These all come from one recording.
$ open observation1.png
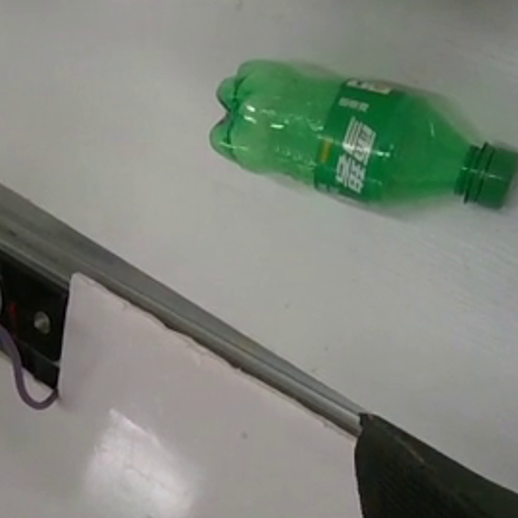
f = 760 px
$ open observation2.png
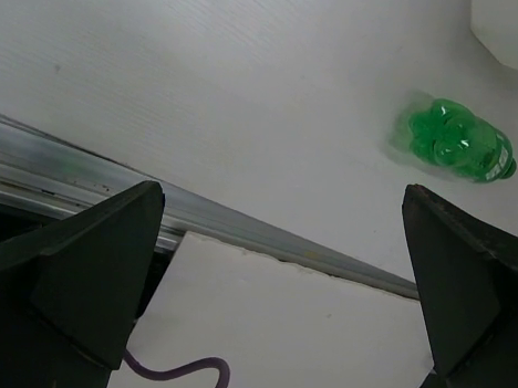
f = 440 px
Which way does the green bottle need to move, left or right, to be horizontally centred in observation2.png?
Left.
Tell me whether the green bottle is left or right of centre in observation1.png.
Right.
